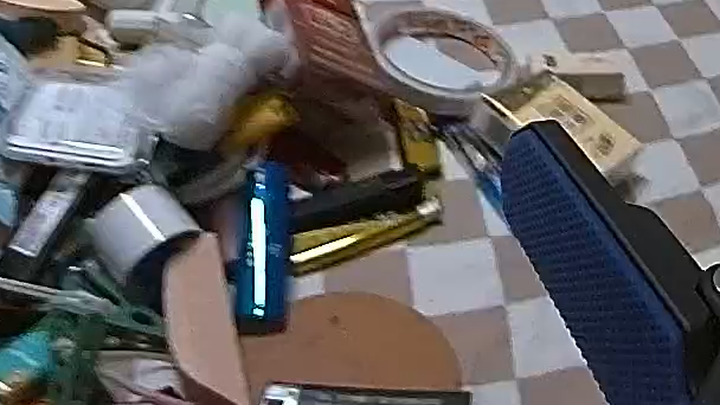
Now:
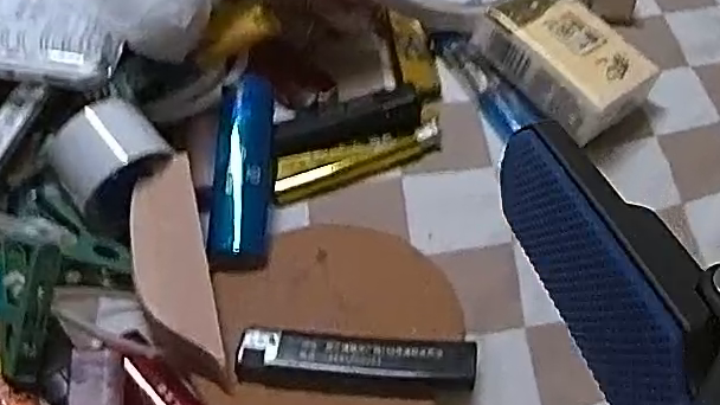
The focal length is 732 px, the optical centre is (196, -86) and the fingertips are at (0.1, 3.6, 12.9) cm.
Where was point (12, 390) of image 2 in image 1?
out of view
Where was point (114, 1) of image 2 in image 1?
[148, 100]
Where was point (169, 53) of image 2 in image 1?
[198, 144]
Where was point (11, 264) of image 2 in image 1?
[58, 331]
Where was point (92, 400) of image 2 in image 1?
out of view
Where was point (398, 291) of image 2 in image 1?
[402, 350]
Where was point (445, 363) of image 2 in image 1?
out of view
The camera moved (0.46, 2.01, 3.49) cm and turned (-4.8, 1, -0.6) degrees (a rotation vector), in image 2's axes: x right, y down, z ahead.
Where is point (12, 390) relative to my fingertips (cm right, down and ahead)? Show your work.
Same point in image 1: out of view, so can't triangulate
Estimated depth ≈ 20.7 cm
Right of the camera ≈ -6.3 cm
Down from the camera ≈ 16.4 cm
From the fingertips = (right, down, depth) − fingertips = (-6.3, 16.4, 20.7) − (0.1, 3.6, 12.9) = (-6.4, 12.8, 7.8) cm
Between the fingers? no
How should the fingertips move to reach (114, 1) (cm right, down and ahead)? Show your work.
Same point in image 1: (148, 100)
Lens distortion: small
Without the rotation = (148, 100) rotated by (4.8, -1, 0.6) degrees = (134, 36)
Parallax in y = 36 − 1 = 35 px
Pixels from centre = 36 − (-86) = 122 px
Depth = (focal length × move down − pixels from centre × move ahead) ÷ parallax = (732 × 2.01 − 122 × 3.49) ÷ 35 = (1471.32 − 425.78) ÷ 35 = 1045.54 ÷ 35 = 29.9 cm
Right of the camera = (x − centre x) × depth ÷ focal length = (114 − 196) × 29.9 ÷ 732 = -3.3 cm
Down from the camera = (y − centre y) × depth ÷ focal length = (1 − (-86)) × 29.9 ÷ 732 = 3.6 cm
From the fingertips = (right, down, depth) − fingertips = (-3.3, 3.6, 29.9) − (0.1, 3.6, 12.9) = (-3.4, 0.0, 17.0) cm
Between the fingers? no
